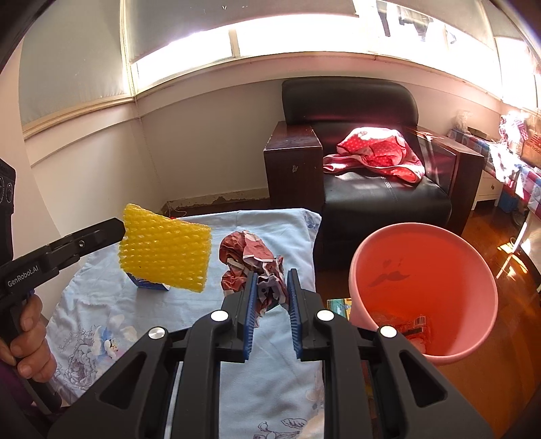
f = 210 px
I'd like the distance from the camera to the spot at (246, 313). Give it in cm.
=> 8.3 centimeters
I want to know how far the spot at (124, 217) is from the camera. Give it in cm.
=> 13.7 centimeters
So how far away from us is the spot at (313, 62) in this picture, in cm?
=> 92.0 centimeters
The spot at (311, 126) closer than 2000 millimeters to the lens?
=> yes
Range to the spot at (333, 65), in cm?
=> 91.7 centimeters
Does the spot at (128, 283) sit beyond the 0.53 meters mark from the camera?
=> no
